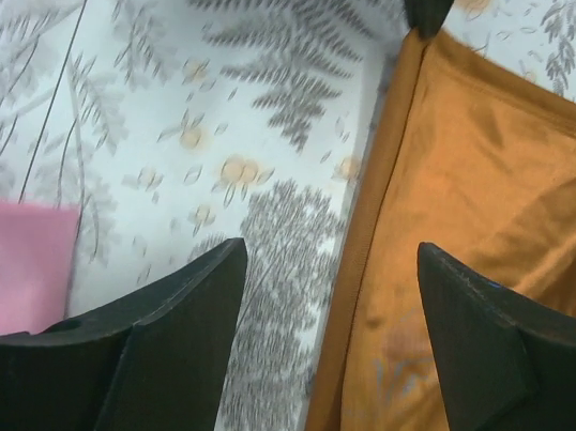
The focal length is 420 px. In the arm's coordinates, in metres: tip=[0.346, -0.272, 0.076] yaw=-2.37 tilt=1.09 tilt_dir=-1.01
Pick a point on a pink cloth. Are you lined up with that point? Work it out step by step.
Pink cloth: at (36, 233)
Going straight down, the gripper lands at: (287, 255)
Gap right in the image ≈ -0.098 m
Gap up in the image ≈ 0.006 m
Image right, in the arm's axes = (cos(yaw), sin(yaw)) = (cos(-2.37), sin(-2.37)) = (-0.717, -0.697)
Image up, in the arm's axes = (-sin(yaw), cos(yaw)) = (0.697, -0.717)
Move = gap right · image right + gap up · image up = -0.098 · (-0.717, -0.697) + 0.006 · (0.697, -0.717) = (0.074, 0.064) m
Goal = tip + move = (0.346, -0.272) + (0.074, 0.064) = (0.420, -0.208) m
Distance to move = √(0.074² + 0.064²) = 0.098 m
Lined up (within 0.02 m)? 0.098 ≥ 0.02, so no
